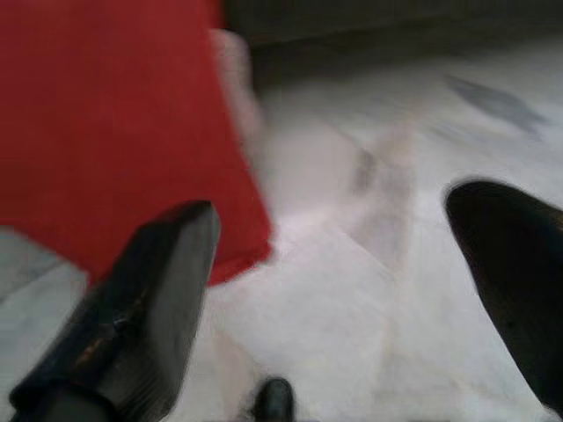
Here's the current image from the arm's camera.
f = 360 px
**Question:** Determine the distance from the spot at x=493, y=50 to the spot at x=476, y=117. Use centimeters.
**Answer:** About 18.6 cm apart.

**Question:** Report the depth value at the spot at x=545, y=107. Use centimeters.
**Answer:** The depth is 81.6 cm.

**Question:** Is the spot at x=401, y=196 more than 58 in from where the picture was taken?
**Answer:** no

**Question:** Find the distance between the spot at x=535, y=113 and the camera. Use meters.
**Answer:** About 0.814 m.

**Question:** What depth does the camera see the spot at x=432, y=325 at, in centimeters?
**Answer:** It's 63.4 cm away.

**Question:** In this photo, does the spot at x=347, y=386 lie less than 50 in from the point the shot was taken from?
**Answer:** yes

